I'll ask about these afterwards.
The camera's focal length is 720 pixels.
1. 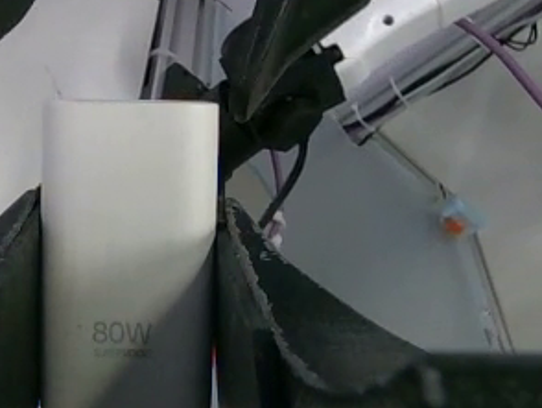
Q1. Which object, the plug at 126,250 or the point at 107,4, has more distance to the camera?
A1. the point at 107,4

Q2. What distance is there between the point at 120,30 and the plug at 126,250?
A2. about 53.6cm

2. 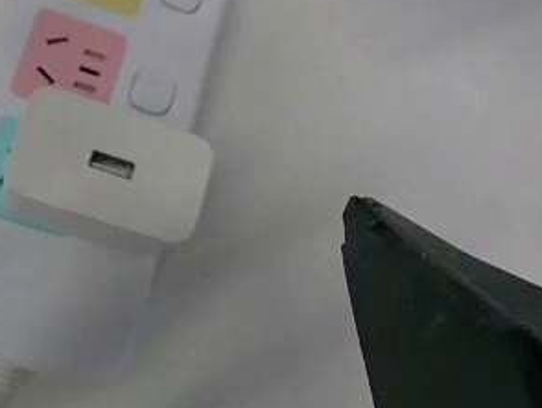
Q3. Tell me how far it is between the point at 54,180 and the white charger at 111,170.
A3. about 1.6cm

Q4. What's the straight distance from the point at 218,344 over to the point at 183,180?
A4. about 10.5cm

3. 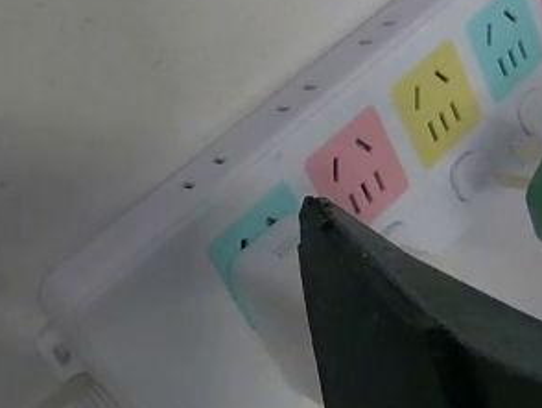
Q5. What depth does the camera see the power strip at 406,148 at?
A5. about 25.2cm

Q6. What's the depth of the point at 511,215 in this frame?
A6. about 33.7cm

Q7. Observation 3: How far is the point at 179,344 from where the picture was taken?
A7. about 21.1cm

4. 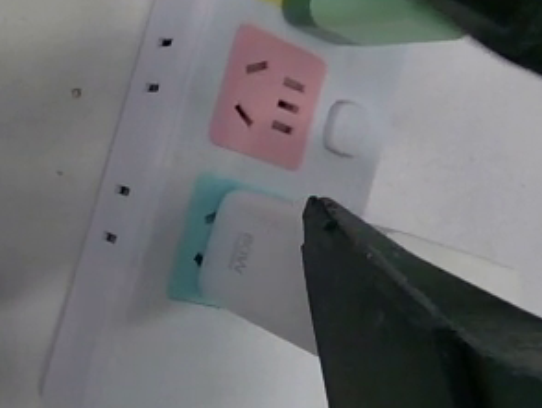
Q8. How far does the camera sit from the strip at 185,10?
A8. about 18.5cm

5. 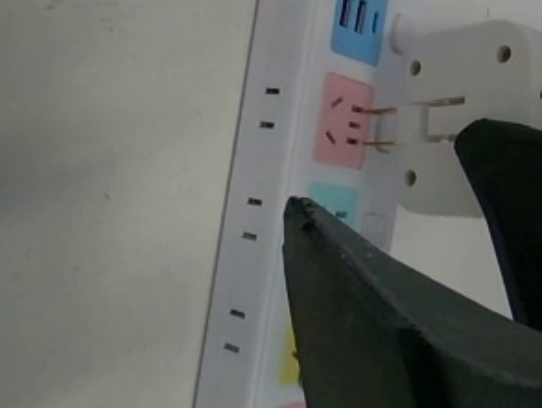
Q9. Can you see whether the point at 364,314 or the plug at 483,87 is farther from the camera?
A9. the plug at 483,87

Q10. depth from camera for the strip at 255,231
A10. about 26.9cm

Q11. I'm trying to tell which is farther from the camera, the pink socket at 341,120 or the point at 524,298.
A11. the pink socket at 341,120

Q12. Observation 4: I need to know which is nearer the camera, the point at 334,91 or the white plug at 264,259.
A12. the white plug at 264,259

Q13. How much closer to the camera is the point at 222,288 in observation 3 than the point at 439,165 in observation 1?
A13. 83.4cm

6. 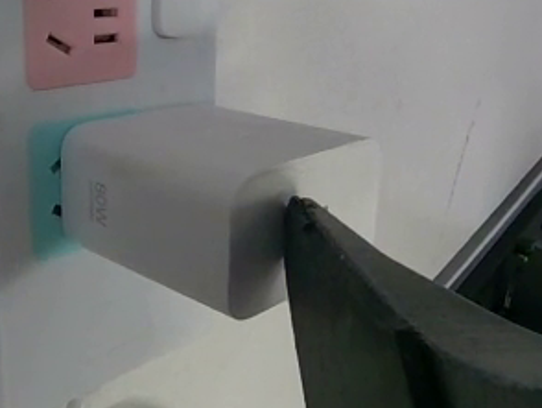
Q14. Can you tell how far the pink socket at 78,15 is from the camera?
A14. about 16.0cm

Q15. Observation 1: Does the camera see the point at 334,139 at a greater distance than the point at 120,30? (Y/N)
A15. Y

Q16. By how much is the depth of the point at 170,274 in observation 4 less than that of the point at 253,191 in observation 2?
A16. 10.8cm

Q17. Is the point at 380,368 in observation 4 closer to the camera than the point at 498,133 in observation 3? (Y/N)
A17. Y

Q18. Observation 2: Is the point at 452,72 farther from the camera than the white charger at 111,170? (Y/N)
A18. Y

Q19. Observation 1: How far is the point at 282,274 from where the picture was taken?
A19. about 10.3cm

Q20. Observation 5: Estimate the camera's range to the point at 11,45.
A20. about 20.2cm

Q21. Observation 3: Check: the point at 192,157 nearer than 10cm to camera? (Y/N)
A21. N

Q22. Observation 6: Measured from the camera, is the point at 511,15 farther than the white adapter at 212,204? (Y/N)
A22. Y

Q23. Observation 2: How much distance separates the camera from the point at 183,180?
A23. about 19.8cm

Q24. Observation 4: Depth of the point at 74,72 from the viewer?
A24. about 19.3cm

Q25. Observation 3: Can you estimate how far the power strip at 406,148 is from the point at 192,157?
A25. about 7.2cm

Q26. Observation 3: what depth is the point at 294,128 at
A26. about 22.8cm

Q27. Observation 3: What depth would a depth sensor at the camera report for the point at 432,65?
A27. about 25.4cm

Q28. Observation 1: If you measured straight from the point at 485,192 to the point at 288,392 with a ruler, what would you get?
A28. about 105.6cm

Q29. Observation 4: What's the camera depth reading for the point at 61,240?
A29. about 19.9cm

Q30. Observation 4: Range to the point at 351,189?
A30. about 22.3cm

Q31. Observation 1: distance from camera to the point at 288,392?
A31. about 6.5cm

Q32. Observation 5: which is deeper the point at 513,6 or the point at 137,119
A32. the point at 513,6

